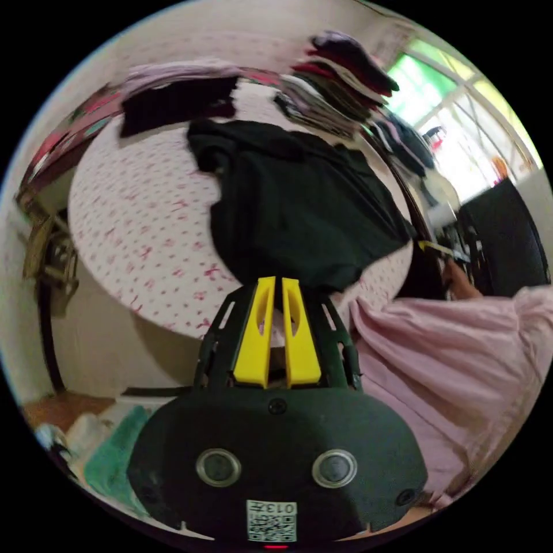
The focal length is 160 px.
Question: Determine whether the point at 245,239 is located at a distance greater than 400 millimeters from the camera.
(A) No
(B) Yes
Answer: (A)

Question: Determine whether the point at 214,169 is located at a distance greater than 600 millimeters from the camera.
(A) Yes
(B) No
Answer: (B)

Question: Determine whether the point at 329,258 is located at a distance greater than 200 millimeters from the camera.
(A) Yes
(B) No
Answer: (A)

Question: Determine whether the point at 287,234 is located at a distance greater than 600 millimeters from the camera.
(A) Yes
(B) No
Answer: (B)

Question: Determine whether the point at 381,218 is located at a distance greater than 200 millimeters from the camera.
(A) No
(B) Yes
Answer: (B)

